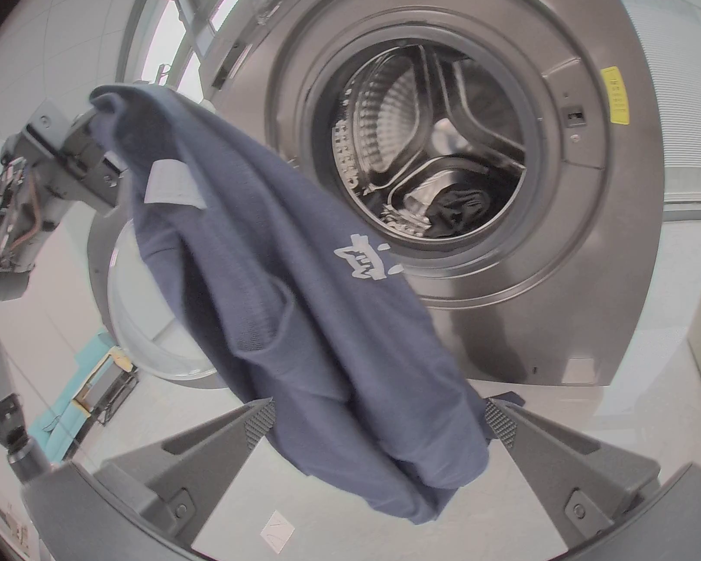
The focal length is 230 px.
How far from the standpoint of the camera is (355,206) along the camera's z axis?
15.83 inches

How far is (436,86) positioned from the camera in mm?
361

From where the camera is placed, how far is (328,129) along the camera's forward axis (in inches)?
12.52

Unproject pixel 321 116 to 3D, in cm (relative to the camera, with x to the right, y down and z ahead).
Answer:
(-4.6, -23.4, 28.1)

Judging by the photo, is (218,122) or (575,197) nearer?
(218,122)

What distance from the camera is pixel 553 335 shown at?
254 millimetres

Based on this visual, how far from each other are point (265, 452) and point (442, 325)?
23.70 inches

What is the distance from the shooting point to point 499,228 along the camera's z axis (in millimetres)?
229

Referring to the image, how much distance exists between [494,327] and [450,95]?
462mm

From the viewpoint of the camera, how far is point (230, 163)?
0.123m

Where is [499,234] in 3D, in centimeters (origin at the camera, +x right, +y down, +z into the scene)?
(17.7, -5.7, 23.2)

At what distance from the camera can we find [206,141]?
11.7 cm

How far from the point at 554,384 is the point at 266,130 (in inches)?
27.32

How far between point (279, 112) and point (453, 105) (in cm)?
34.4

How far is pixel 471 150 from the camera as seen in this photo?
0.409 m

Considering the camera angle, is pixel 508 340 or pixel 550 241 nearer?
pixel 550 241

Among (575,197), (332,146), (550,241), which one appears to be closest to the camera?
(575,197)

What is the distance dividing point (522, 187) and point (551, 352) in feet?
0.918

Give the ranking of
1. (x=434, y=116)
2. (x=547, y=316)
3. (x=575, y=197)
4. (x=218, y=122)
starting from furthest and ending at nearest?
(x=434, y=116)
(x=547, y=316)
(x=575, y=197)
(x=218, y=122)

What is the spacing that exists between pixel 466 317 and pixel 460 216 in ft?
0.548

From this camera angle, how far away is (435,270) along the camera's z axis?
319 mm

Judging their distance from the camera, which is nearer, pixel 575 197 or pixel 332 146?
pixel 575 197

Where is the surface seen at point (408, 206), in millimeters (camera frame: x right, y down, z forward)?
(155, -204, 587)
